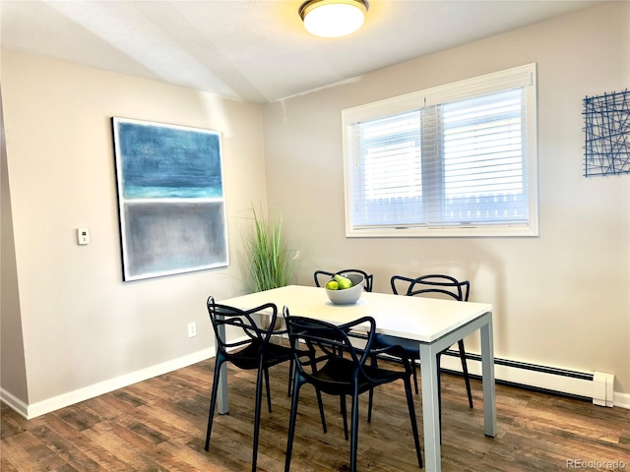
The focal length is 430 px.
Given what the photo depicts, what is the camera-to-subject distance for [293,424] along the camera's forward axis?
2.01 metres

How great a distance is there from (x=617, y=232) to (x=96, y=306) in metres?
3.52

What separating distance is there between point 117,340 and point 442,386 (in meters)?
2.45

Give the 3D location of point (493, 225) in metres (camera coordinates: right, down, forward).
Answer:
(1.26, -0.07, 2.99)

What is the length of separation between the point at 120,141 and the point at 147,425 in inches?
80.7

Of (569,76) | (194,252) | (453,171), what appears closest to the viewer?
(569,76)

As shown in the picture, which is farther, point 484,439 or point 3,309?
point 3,309

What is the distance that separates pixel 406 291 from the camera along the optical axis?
11.4 feet

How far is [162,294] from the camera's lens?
356cm

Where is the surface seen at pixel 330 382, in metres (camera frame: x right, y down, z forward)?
(0.07, 0.68, 1.96)

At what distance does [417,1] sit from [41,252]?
2.84m

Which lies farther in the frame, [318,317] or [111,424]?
[111,424]

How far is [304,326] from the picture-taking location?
6.28 feet

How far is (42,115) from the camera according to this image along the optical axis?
288 cm

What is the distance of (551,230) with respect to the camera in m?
2.74

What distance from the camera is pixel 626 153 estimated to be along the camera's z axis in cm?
247

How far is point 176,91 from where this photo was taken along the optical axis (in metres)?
3.66

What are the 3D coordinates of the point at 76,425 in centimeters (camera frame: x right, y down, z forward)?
(-152, 120, 270)

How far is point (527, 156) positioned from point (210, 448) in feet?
8.64

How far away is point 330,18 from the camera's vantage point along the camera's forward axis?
225 centimetres

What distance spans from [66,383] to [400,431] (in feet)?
7.61

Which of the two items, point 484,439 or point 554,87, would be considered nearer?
point 484,439

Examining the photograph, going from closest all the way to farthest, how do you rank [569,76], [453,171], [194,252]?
[569,76] < [453,171] < [194,252]
